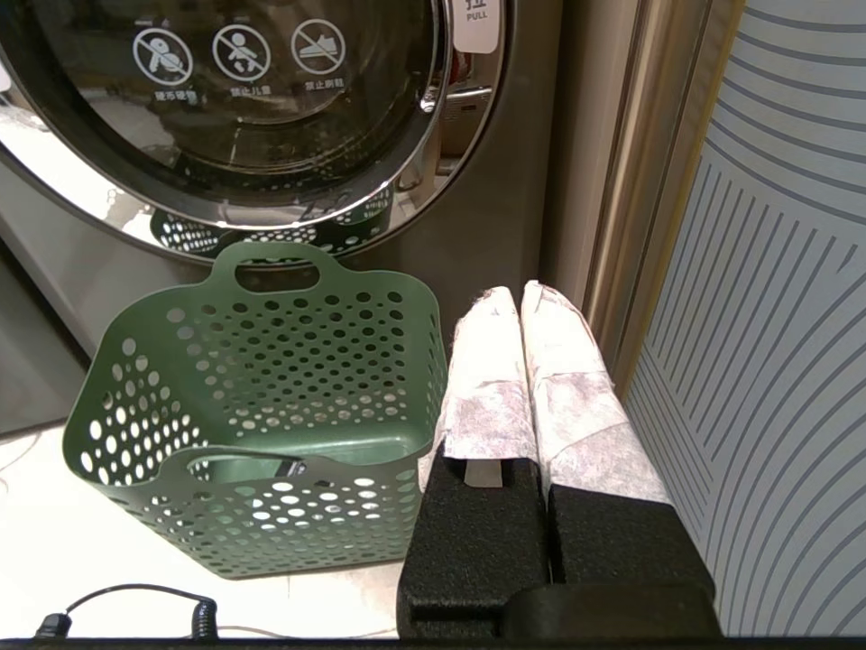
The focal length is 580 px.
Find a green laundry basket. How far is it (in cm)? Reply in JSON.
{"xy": [257, 409], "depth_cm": 84.6}
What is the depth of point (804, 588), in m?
0.315
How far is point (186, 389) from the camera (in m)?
0.773
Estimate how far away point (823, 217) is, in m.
0.258
